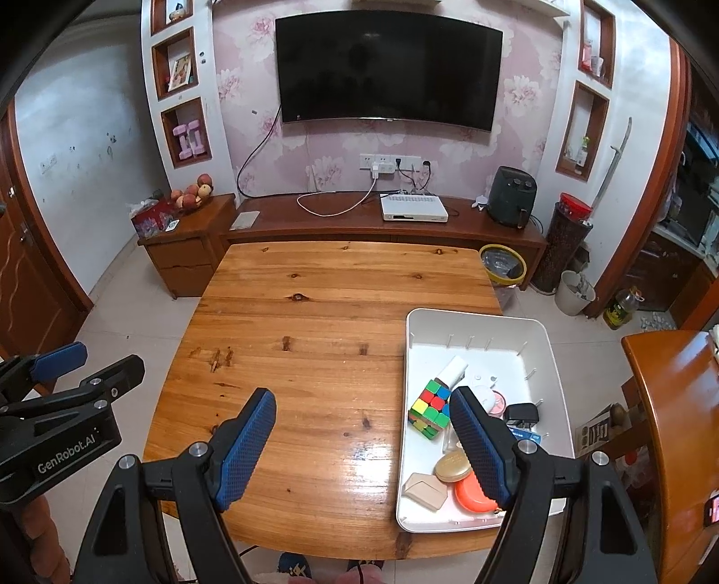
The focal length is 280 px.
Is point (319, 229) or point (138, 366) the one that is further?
point (319, 229)

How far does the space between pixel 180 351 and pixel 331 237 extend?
965 millimetres

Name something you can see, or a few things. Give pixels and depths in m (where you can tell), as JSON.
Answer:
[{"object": "white set-top box", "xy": [414, 209], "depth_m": 1.265}, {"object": "dark air fryer", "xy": [512, 196], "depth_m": 1.156}, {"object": "fruit bowl", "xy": [191, 196], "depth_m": 1.129}, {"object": "side cabinet", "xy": [180, 256], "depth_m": 1.187}, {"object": "yellow-rimmed bin", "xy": [502, 265], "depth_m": 1.225}, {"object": "coiled white cable", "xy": [330, 215]}]

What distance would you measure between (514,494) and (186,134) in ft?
5.898

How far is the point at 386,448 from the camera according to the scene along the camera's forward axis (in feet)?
1.187

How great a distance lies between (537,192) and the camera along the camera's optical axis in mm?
1277

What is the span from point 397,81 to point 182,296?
1.660m

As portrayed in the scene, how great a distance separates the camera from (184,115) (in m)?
0.982

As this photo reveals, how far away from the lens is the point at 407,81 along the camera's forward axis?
0.932m

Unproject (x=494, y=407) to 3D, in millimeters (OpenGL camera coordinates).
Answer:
(200, -138, -377)

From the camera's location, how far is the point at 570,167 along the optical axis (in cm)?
111.2

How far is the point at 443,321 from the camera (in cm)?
42.7

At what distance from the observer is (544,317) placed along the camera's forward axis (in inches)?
53.76

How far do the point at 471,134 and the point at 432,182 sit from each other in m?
0.370

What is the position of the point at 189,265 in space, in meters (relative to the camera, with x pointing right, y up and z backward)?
(-0.918, 0.277, -1.236)

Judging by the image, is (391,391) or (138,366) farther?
(391,391)

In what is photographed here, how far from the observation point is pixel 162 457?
32.0 cm

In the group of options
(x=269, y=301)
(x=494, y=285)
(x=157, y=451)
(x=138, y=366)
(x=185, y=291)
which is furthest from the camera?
(x=185, y=291)
